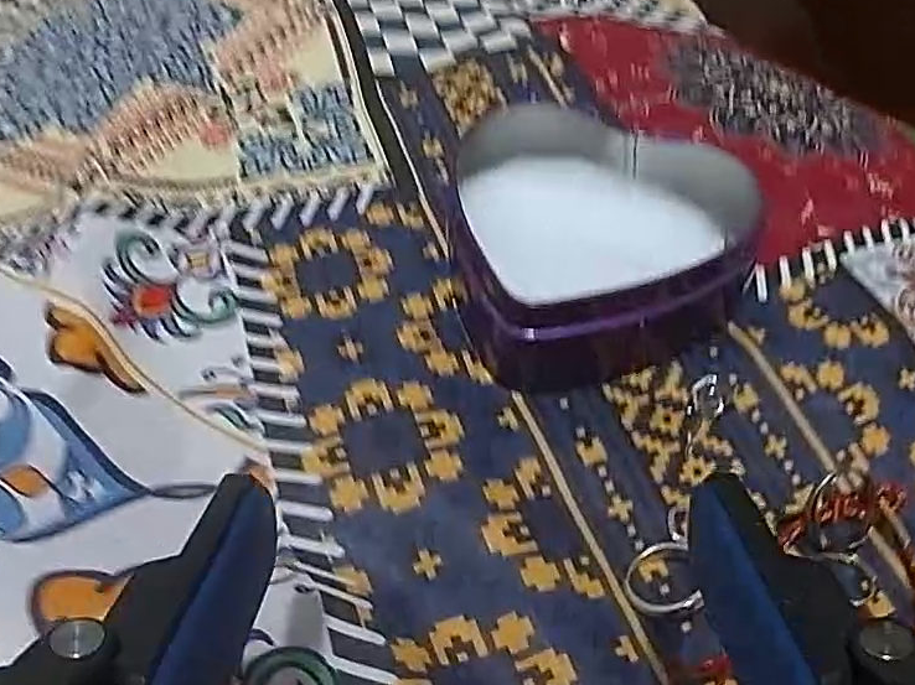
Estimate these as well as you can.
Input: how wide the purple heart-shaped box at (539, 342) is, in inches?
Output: 3.5 in wide.
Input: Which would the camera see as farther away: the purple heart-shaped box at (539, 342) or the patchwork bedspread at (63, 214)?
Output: the patchwork bedspread
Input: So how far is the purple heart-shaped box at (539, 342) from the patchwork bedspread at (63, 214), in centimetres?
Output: Close to 16.7 cm.
